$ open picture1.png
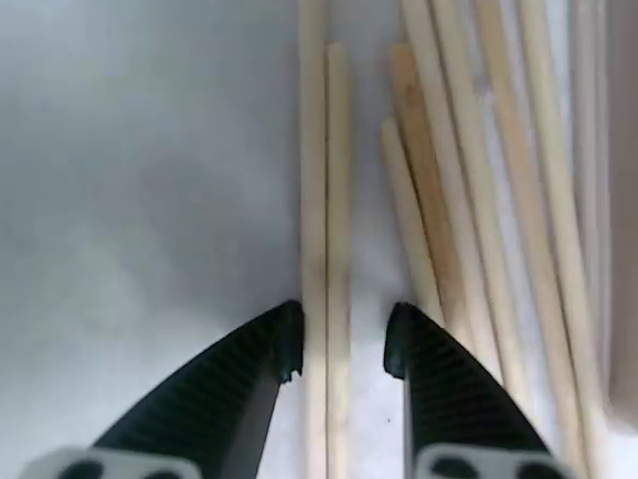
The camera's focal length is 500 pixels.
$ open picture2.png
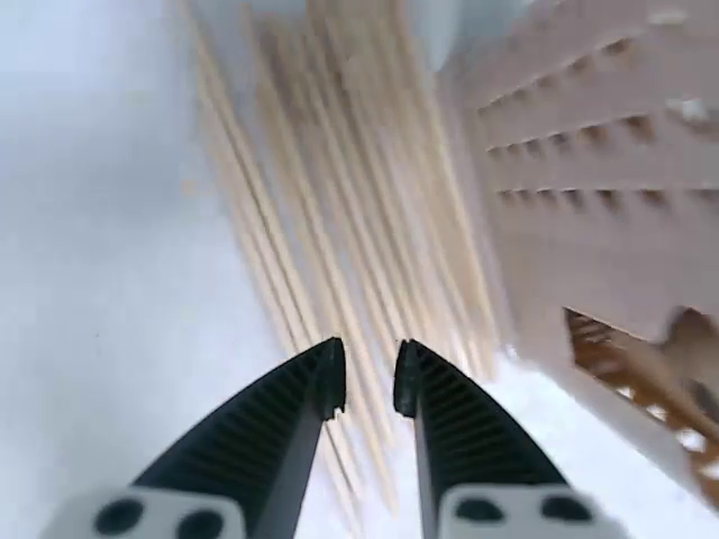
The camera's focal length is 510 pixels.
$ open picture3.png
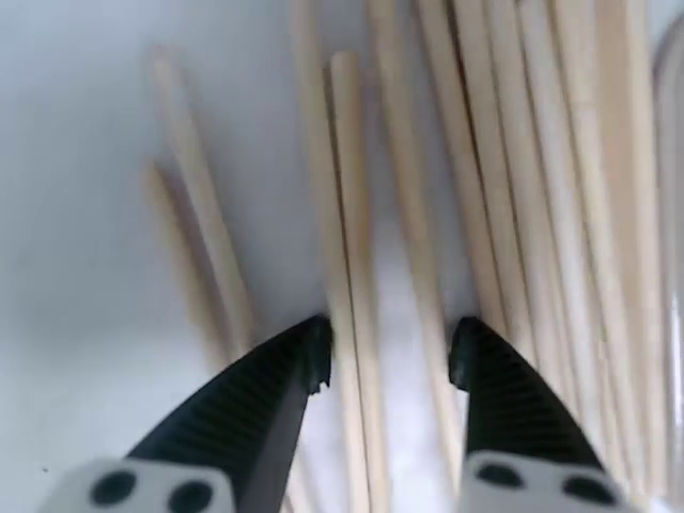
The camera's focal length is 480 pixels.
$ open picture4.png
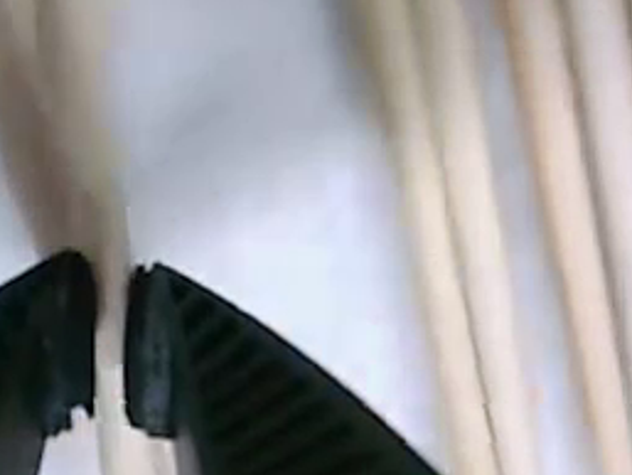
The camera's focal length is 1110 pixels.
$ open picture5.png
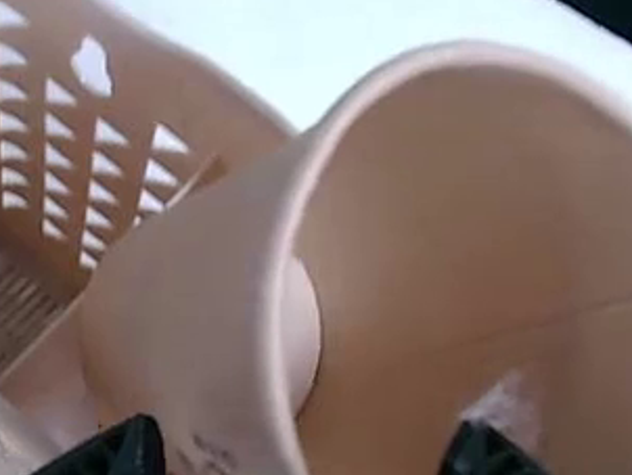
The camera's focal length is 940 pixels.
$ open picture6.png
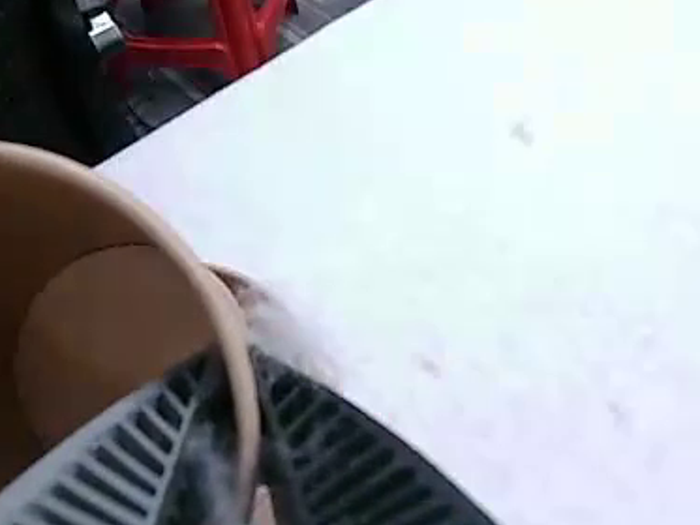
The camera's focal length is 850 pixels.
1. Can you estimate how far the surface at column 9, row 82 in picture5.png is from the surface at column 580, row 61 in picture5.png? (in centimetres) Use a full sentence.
A string stretched from the surface at column 580, row 61 in picture5.png to the surface at column 9, row 82 in picture5.png would measure 25.6 centimetres.
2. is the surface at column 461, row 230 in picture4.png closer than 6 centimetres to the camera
no
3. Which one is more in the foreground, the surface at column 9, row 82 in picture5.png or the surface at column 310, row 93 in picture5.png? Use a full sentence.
In the depth comparison of the surface at column 9, row 82 in picture5.png and the surface at column 310, row 93 in picture5.png, the closer one is the surface at column 9, row 82 in picture5.png.
